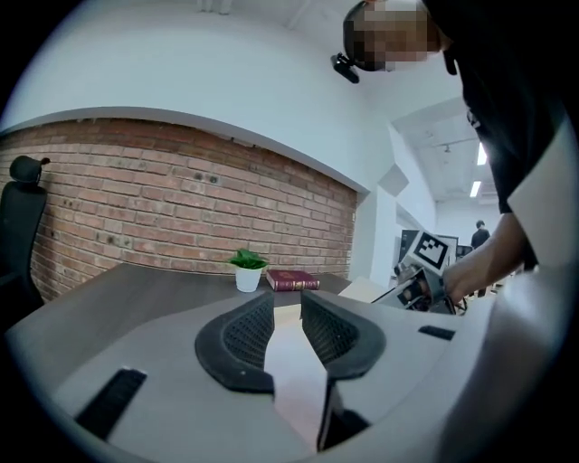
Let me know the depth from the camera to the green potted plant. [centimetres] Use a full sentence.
The range from the camera to the green potted plant is 49.1 centimeters.
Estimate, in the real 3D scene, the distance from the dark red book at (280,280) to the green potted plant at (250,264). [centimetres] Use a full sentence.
The distance of the dark red book at (280,280) from the green potted plant at (250,264) is about 14.8 centimeters.
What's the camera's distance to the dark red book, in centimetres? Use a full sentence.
From the lens, the dark red book is about 54.7 centimeters away.
